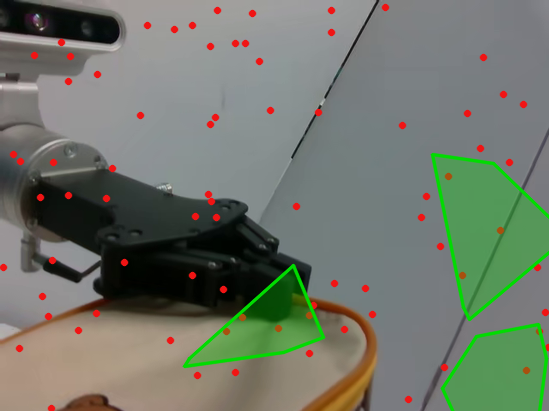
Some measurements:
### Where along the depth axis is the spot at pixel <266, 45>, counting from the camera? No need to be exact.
84 cm

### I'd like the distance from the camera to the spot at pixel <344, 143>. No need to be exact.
83 cm

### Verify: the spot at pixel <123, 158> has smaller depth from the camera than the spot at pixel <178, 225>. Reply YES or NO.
NO

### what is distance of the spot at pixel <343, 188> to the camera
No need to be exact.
78 cm

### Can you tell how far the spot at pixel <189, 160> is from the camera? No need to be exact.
81 cm

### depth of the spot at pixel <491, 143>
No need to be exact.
64 cm

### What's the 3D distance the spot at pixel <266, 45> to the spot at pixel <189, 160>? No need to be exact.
23 cm

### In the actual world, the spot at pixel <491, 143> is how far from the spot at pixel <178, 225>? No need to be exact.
53 cm

